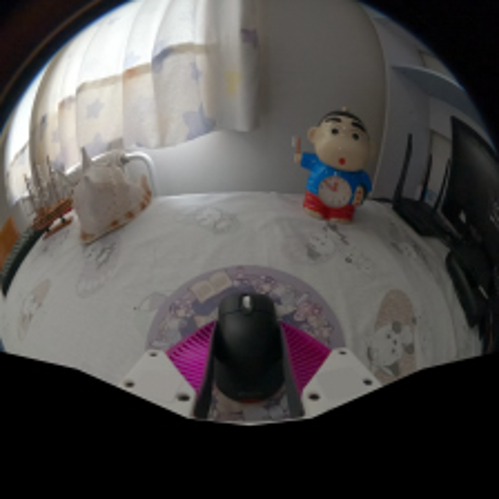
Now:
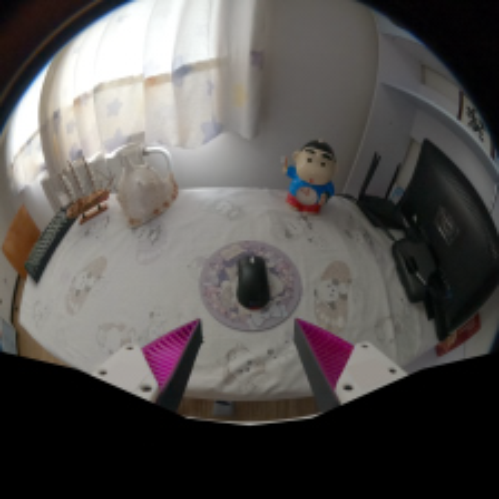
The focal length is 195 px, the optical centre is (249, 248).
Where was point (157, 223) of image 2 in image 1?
[112, 239]
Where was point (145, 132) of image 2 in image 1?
[124, 134]
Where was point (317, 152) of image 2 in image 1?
[344, 120]
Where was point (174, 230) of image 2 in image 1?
[130, 249]
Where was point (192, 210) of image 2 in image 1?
[162, 222]
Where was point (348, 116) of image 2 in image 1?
[365, 105]
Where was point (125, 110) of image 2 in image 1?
[106, 112]
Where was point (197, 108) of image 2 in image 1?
[178, 93]
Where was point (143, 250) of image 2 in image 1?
[86, 276]
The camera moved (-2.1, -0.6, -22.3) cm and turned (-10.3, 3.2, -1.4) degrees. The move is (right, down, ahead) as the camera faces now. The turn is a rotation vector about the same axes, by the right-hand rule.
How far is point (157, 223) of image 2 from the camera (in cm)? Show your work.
Same point in image 1: (112, 239)
Lens distortion: too large to triangulate
Depth ≈ 51.2 cm
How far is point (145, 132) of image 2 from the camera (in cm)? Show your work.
Same point in image 1: (124, 134)
Lens distortion: too large to triangulate
Depth ≈ 58.5 cm
